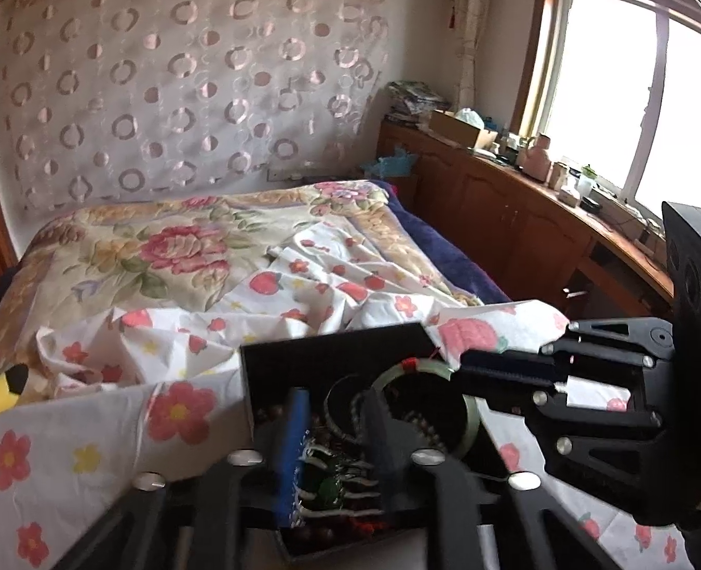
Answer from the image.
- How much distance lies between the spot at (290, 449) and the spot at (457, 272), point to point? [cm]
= 94.2
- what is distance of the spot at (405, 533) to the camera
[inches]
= 6.0
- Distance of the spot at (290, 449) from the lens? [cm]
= 8.1
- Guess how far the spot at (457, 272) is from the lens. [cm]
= 95.2
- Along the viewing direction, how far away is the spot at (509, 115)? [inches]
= 62.0
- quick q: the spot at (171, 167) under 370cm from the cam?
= yes
